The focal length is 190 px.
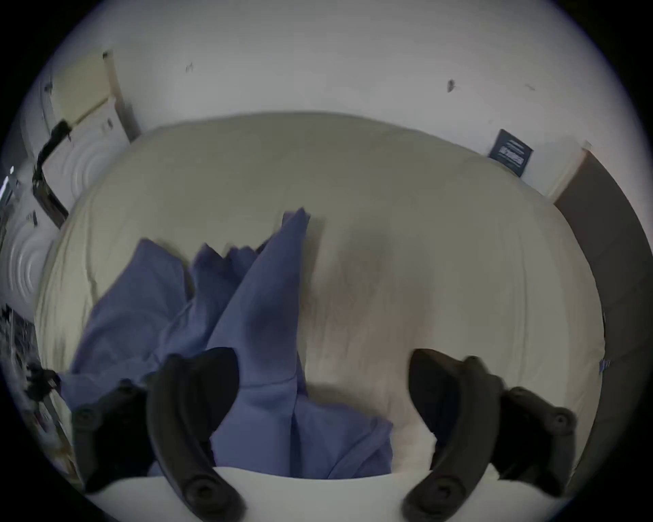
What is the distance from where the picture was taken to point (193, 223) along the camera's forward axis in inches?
8.61

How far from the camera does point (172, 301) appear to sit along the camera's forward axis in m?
0.164

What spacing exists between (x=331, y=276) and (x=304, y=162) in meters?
0.206

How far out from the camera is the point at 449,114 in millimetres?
382

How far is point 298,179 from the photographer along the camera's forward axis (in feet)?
0.858

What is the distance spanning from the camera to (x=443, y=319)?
0.162m

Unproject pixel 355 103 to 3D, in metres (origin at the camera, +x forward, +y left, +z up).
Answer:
(0.461, -0.090, 0.486)

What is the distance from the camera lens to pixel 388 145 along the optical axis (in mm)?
332

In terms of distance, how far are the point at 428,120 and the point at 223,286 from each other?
2.124 ft

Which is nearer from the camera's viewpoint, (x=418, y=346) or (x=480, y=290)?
(x=418, y=346)

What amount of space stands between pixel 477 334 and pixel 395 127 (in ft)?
1.618

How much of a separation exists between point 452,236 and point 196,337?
1.088 ft

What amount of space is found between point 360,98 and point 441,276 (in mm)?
578

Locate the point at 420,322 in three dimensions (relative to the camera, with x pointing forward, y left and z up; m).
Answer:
(0.162, -0.088, -0.057)

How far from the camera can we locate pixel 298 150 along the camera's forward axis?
310 mm

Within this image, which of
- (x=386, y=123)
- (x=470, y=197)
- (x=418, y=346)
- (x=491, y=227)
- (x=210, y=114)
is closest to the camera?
(x=418, y=346)

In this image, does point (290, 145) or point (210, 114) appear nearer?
point (290, 145)

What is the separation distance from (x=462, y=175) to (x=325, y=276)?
0.340 meters

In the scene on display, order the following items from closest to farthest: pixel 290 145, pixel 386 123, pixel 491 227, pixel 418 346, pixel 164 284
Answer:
pixel 418 346 → pixel 164 284 → pixel 491 227 → pixel 290 145 → pixel 386 123

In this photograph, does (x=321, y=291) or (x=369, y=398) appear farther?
(x=321, y=291)

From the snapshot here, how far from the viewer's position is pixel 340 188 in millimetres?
252

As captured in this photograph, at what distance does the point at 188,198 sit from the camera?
0.248m

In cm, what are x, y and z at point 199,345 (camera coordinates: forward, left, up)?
(17.8, 14.7, -9.6)
